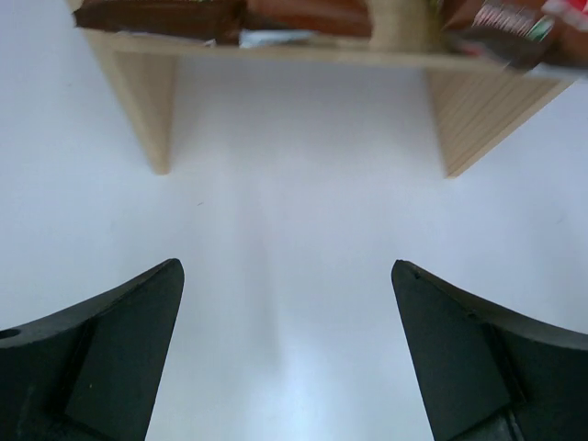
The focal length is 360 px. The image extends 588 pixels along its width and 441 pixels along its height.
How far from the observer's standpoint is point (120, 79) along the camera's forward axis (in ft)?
0.933

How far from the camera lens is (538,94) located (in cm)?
33.7

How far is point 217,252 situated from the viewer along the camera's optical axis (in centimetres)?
42.1

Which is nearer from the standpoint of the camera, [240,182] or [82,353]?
[82,353]

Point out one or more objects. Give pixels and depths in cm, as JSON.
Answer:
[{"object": "shelf", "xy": [147, 101], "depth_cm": 35.2}, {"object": "desk", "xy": [294, 230], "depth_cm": 44.3}]

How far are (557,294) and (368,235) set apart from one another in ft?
0.849

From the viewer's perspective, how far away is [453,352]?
0.319 ft

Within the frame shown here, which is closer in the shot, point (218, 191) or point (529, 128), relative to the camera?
point (218, 191)

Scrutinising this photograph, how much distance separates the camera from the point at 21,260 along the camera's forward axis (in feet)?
1.279

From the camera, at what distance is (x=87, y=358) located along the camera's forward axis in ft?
0.262

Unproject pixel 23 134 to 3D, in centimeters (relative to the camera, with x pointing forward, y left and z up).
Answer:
(43.8, 33.6, 11.0)

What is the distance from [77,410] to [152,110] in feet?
1.135

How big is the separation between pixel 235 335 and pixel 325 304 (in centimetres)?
10.8

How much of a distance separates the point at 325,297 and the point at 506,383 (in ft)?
1.152

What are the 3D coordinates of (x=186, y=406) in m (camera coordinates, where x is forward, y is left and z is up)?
(0.365, 0.111, -0.188)

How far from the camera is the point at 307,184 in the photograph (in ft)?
1.527

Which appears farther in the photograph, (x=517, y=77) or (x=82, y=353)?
(x=517, y=77)

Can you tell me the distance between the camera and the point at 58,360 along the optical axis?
0.229ft
